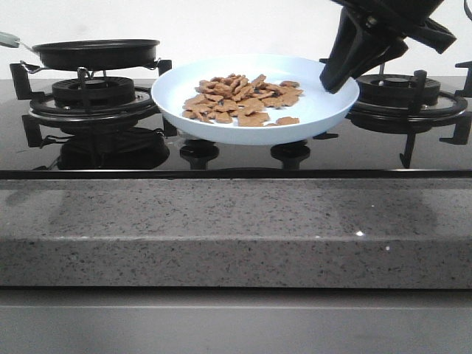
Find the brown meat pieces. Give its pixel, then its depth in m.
(241, 99), 0.328 m
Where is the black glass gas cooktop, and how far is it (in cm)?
(75, 126), 45.3 cm
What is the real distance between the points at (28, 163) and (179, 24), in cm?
49.0
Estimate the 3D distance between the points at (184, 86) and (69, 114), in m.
0.180
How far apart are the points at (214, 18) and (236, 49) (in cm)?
7.5
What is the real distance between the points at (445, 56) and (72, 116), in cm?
73.9
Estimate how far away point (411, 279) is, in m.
0.243
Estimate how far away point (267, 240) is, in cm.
23.4
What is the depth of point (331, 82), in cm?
35.1
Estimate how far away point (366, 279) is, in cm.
24.3
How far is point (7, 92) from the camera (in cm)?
81.3
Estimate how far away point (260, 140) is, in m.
0.262
